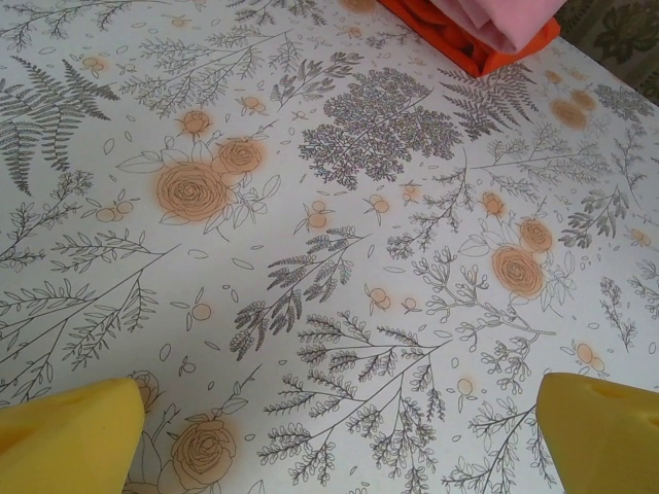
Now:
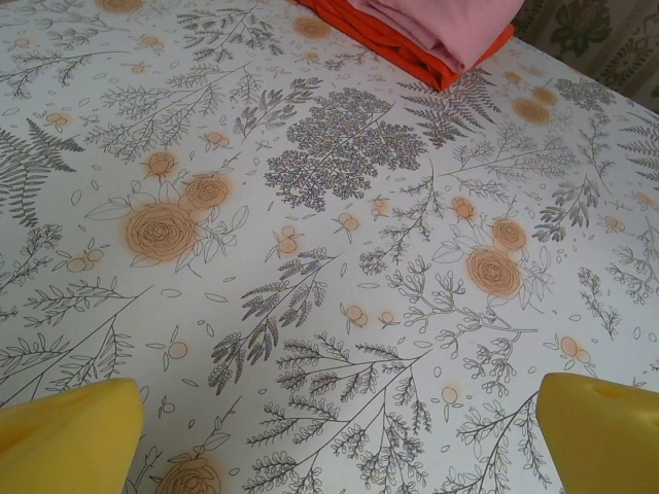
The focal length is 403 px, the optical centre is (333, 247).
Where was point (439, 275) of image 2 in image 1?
[464, 267]
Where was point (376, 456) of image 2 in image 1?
[389, 438]
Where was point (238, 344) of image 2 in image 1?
[261, 312]
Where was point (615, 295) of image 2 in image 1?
[634, 308]
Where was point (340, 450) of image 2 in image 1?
[354, 428]
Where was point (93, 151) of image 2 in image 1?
[128, 101]
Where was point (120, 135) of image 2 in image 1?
[157, 88]
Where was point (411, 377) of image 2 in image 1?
[429, 365]
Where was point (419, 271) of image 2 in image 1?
[445, 261]
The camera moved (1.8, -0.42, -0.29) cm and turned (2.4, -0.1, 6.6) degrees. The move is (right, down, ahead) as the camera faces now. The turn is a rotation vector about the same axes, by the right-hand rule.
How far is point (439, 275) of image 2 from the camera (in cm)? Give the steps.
Same point in image 1: (464, 267)
Lens distortion: small
With the camera's turn undone = (464, 267) rotated by (-2.4, 0.1, -6.6) degrees = (467, 269)
Disparity in x = 467 - 439 = 28 px
Pixels from centre = 467 - 333 = 134 px
Depth = (focal length · move right - pixels from centre · move ahead) / disparity = (403 · 1.8 - 134 · (-0.29)) / 28 = (725.4 - (-38.86)) / 28 = 764.26 / 28 = 27.3 cm
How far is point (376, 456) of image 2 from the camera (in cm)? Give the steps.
Same point in image 1: (389, 438)
Lens distortion: small
With the camera's turn undone = (389, 438) rotated by (-2.4, 0.1, -6.6) degrees = (414, 451)
Disparity in x = 414 - 376 = 38 px
Pixels from centre = 414 - 333 = 81 px
Depth = (focal length · move right - pixels from centre · move ahead) / disparity = (403 · 1.8 - 81 · (-0.29)) / 38 = (725.4 - (-23.49)) / 38 = 748.89 / 38 = 19.7 cm
